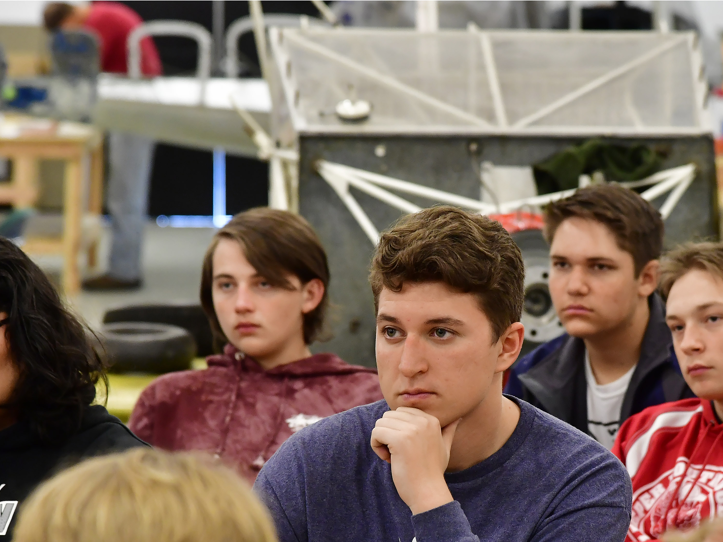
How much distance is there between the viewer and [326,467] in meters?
2.75

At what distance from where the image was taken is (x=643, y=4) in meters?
11.6

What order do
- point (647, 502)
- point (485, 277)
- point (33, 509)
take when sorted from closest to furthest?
point (33, 509)
point (485, 277)
point (647, 502)

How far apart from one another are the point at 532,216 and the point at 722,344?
2792 mm

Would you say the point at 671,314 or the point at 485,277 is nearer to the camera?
the point at 485,277

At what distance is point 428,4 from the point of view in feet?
27.1

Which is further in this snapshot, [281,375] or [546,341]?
[546,341]

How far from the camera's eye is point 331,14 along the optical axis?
334 inches

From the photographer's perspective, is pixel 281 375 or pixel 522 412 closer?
pixel 522 412

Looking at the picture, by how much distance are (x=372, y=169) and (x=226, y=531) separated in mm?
5319

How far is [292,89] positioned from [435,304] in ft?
15.5

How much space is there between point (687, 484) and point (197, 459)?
78.2 inches

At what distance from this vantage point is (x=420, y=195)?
6.90 metres

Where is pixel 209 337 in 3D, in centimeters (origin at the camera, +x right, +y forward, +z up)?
(-59, 750, -26)

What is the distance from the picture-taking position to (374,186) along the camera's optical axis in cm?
684

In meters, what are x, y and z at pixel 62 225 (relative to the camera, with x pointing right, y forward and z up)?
(-2.05, 13.13, 0.31)

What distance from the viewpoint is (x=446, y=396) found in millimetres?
2627

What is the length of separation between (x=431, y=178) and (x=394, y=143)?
0.19 meters

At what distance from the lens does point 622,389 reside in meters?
4.50

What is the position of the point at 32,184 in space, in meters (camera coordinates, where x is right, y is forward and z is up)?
(-2.76, 16.13, 0.73)

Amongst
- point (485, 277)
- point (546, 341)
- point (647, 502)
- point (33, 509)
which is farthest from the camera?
point (546, 341)

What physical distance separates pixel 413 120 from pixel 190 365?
1318 mm

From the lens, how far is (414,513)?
8.00 ft
